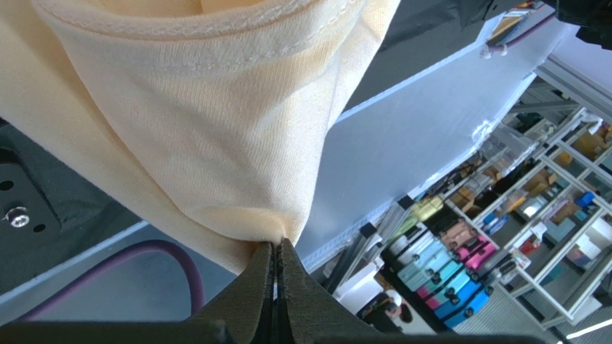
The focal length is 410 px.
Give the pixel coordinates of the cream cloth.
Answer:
(219, 100)

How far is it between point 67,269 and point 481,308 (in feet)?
14.319

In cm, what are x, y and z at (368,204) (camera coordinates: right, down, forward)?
(10.1, 5.3, 67.9)

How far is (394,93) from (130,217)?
0.915ft

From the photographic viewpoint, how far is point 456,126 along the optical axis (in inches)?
27.42

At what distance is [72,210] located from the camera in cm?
22.2

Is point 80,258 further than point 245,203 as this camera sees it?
Yes

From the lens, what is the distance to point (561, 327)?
419.6cm

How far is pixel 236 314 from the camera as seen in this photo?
0.252ft

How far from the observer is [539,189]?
4814 mm

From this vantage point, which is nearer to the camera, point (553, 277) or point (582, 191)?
point (553, 277)

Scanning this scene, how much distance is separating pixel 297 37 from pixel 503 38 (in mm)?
502

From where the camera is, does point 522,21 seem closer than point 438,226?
Yes

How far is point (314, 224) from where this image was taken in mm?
555

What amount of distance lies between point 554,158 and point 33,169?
219.48 inches

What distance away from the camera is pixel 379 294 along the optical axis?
3.223 ft

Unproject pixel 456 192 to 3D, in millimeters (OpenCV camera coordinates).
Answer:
(1618, 222, 4530)

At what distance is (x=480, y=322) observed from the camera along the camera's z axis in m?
4.116
